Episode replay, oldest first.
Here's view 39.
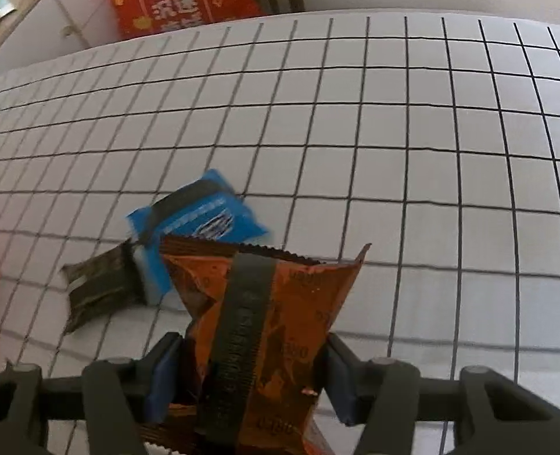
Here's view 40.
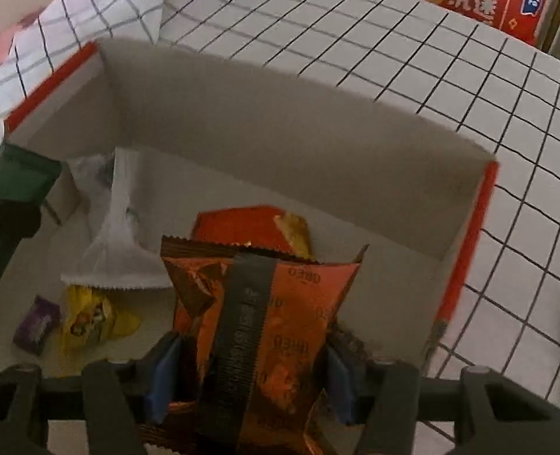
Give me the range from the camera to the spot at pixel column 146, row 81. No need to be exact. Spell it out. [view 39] forty-two centimetres
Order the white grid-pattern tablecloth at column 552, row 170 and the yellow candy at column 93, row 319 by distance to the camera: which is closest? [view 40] the yellow candy
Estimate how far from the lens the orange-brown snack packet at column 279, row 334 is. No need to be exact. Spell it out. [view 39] eleven centimetres
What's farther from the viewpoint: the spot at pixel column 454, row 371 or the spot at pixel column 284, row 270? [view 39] the spot at pixel column 454, row 371
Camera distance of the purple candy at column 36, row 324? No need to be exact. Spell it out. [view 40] twenty-six centimetres
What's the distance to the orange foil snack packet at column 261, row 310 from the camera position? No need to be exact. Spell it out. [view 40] eleven centimetres
